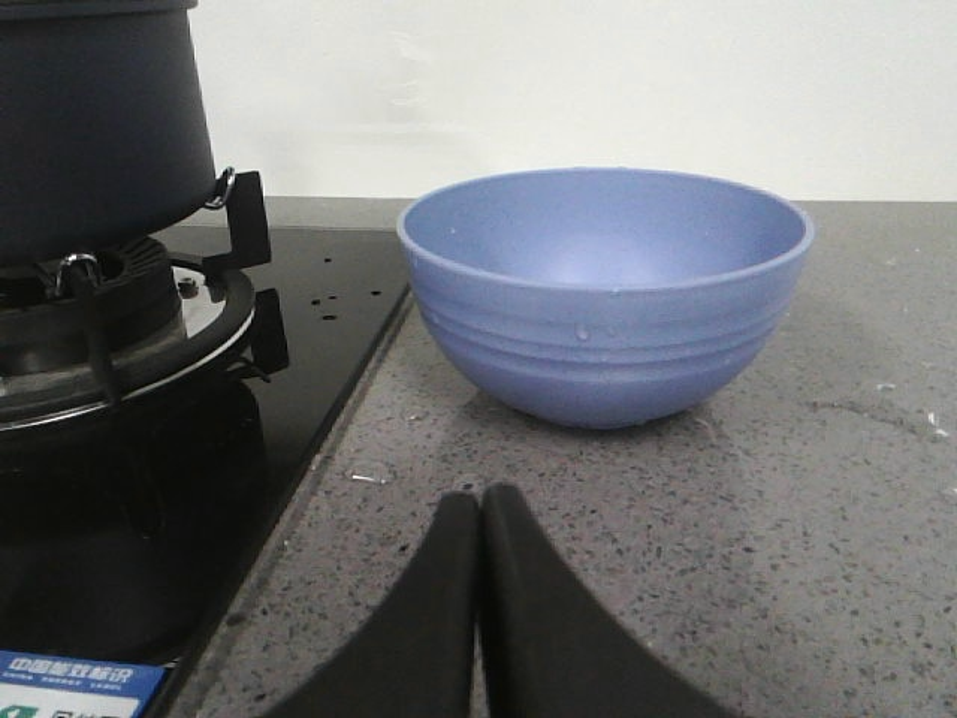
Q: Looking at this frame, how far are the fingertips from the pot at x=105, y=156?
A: 0.223m
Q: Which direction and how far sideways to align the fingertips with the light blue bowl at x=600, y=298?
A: Right by 0.034m
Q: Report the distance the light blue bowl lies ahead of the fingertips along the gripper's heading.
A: 0.101m
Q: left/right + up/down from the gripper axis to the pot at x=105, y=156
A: Left by 0.134m / up by 0.041m
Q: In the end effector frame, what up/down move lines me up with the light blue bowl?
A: Up by 0.010m
